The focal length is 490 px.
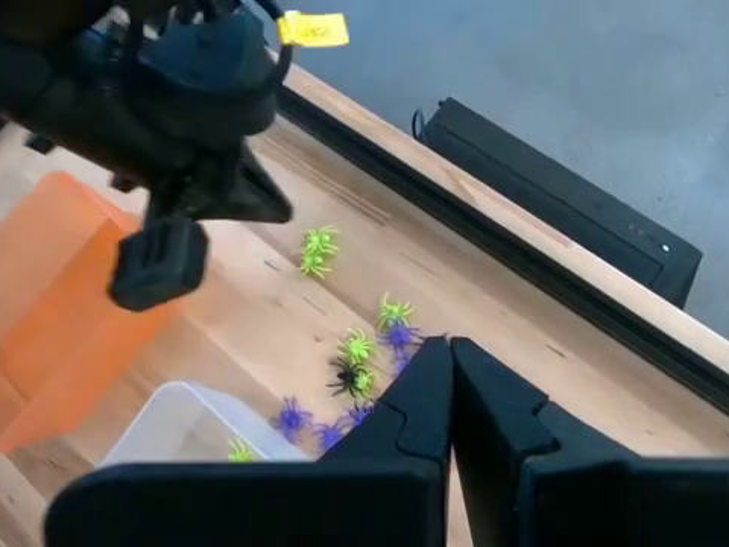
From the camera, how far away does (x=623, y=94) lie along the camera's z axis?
1.221 meters

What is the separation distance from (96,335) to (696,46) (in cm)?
149.3

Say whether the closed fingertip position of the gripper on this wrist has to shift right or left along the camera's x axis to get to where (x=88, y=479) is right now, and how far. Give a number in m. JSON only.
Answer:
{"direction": "left", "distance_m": 0.040}

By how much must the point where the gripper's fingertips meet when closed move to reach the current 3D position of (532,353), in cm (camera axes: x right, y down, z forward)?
(10.1, 3.9, 23.8)

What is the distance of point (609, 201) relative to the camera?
0.689 m

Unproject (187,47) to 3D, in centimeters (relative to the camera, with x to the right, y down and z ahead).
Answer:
(-8.0, -10.3, 23.1)

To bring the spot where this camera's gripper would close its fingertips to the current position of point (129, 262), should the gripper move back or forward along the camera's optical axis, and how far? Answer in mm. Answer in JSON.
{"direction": "forward", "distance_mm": 143}

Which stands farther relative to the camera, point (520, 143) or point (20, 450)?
point (520, 143)

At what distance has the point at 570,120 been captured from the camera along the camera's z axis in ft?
4.065

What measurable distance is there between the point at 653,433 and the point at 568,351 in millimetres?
77

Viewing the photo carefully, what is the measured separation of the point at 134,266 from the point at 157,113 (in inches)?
2.89

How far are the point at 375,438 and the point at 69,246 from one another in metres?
0.461

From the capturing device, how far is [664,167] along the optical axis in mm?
1155

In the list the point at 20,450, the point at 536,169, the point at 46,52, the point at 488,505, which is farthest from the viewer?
the point at 536,169

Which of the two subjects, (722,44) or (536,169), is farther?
(722,44)

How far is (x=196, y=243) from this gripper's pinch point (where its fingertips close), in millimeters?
174

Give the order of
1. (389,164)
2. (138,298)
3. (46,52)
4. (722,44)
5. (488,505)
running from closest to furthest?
(488,505)
(46,52)
(138,298)
(389,164)
(722,44)

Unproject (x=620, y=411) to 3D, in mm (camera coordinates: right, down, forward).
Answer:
(177, 95, 324)

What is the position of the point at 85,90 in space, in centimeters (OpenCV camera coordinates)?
(-11.9, -7.8, 22.1)

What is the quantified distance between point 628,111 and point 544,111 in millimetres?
210

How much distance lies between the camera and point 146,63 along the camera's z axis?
0.748ft

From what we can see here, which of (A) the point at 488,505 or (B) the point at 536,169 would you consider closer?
(A) the point at 488,505

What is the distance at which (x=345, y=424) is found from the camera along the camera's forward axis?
1.203 feet

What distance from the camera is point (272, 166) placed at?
16.87 inches

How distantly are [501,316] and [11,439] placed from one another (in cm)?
36.0

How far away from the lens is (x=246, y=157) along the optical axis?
29.9 cm

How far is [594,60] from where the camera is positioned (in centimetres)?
126.1
